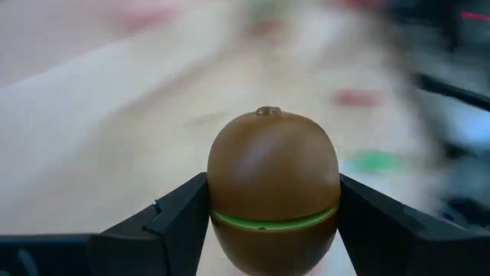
**Question:** distance camera the brown egg-shaped toy fruit at (273, 190)
A: 4.4cm
B: 7.9cm
**Answer:** B: 7.9cm

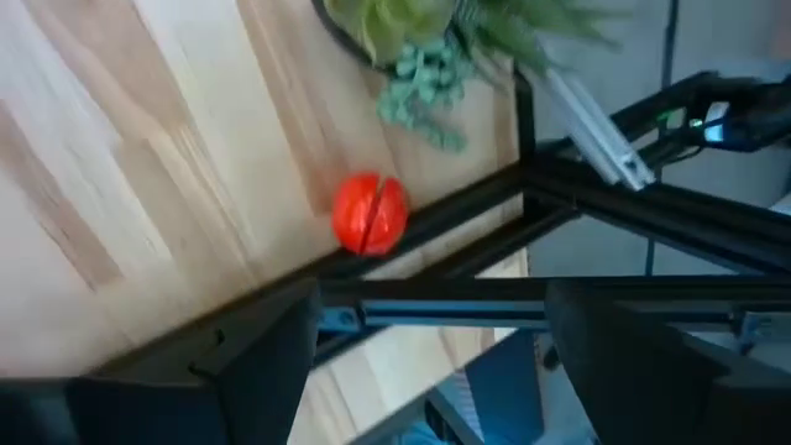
**Question:** distance camera the tomato at (368, 214)
A: 15.2cm
B: 28.1cm
C: 4.5cm
D: 8.3cm
**Answer:** B: 28.1cm

